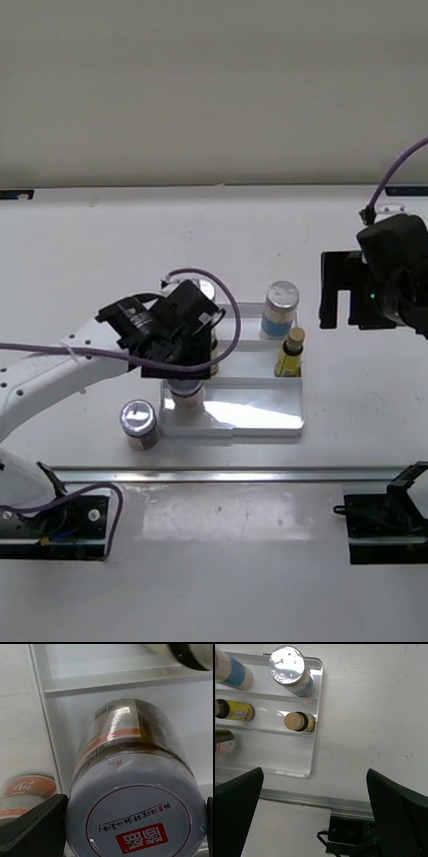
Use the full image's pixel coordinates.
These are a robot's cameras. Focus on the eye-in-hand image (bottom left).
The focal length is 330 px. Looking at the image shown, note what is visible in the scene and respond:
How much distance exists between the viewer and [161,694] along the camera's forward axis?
24.6cm

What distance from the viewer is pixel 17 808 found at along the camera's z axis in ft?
0.738

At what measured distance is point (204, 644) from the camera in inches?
3.77

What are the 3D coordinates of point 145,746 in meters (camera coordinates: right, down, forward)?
(0.017, -0.002, 0.143)

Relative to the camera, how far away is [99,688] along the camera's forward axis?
24.4 centimetres

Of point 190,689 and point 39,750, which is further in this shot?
point 39,750

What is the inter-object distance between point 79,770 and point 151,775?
0.122ft

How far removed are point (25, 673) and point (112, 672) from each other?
0.203ft

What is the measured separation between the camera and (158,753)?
0.137m

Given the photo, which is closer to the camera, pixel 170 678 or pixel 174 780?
pixel 174 780

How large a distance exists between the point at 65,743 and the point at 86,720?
0.024 m

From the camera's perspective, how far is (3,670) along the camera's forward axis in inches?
9.68

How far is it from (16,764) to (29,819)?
0.166 meters

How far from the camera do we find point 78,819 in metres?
0.135

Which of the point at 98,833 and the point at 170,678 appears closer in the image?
the point at 98,833

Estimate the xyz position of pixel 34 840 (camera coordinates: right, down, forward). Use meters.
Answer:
(-0.023, 0.029, 0.109)

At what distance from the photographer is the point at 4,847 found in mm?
90
